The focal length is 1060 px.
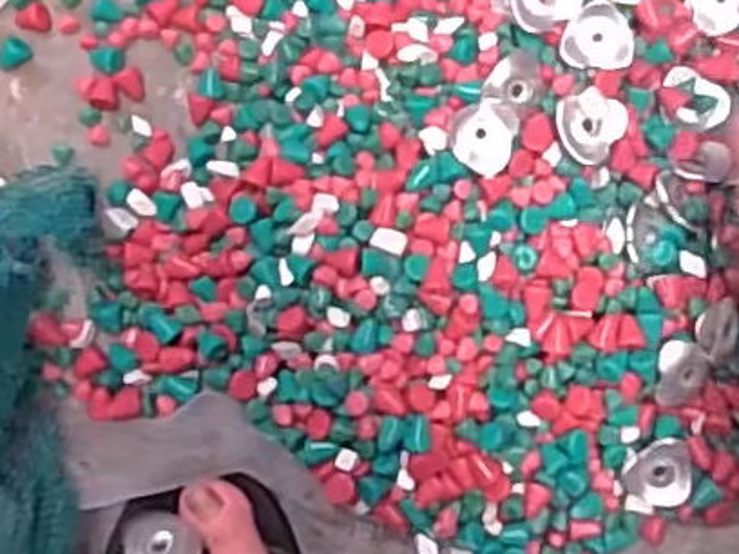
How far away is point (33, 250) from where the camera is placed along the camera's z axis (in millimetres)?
542

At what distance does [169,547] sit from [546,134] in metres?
0.263

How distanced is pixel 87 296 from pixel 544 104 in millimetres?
247

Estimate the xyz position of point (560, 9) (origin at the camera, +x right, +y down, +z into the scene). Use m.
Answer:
(0.095, -0.133, 0.513)

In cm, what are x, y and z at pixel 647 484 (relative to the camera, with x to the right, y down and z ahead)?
(14.0, 10.4, 53.0)

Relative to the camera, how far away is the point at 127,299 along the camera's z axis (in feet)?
1.781

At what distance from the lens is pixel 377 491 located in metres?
0.524

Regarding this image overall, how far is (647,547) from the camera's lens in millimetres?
540

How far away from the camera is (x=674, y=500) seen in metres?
0.527

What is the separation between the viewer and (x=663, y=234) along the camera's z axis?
527 mm

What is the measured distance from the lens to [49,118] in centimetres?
55.9

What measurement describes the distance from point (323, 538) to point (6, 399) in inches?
6.42

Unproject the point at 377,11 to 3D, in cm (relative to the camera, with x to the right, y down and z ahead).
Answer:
(0.5, -13.8, 54.2)

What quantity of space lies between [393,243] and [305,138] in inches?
2.86

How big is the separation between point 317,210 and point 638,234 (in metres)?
0.161

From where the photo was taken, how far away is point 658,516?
53.6 cm

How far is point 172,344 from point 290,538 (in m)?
0.114

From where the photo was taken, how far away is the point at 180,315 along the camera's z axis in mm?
538
